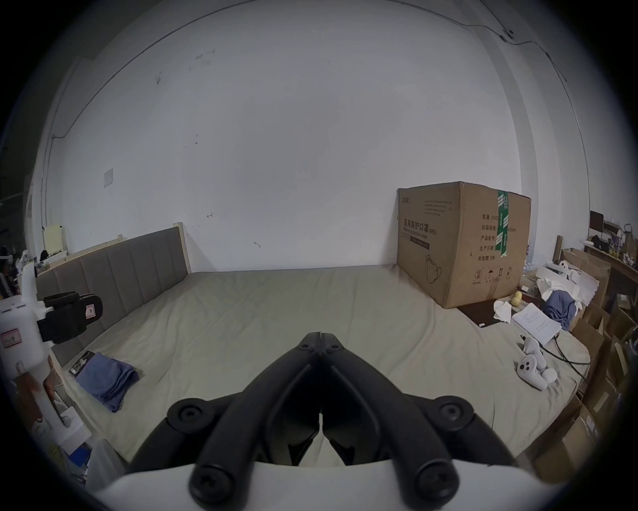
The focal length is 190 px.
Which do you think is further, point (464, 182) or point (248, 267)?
point (248, 267)

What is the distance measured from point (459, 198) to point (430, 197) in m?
0.210

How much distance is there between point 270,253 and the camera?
120.4cm

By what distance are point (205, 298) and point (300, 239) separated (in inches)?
25.85

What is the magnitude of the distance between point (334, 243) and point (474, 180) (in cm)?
119.2

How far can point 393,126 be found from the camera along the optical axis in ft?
3.179

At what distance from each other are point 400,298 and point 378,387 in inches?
30.48

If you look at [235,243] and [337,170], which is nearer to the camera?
[337,170]

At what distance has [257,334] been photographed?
0.566m

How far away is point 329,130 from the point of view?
3.259 ft

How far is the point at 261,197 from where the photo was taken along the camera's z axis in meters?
1.109

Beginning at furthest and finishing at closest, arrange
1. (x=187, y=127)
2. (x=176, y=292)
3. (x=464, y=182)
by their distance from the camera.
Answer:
(x=187, y=127) > (x=176, y=292) > (x=464, y=182)

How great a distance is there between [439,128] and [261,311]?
5.097 ft

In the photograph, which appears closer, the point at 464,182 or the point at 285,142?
the point at 464,182

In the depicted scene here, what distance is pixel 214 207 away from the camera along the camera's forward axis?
1118 mm

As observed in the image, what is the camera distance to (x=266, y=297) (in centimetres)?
81.6

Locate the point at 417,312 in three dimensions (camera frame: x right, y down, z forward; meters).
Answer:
(0.374, 0.215, 0.632)

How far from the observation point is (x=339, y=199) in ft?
3.659

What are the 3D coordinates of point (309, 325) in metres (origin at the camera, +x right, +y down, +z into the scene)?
(-0.032, 0.235, 0.616)

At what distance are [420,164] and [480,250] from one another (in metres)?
0.748

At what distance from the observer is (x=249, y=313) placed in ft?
2.268

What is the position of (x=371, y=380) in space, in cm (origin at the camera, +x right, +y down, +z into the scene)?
(2.1, 4.9, 6.3)

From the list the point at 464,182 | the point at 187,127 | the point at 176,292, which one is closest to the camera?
the point at 464,182
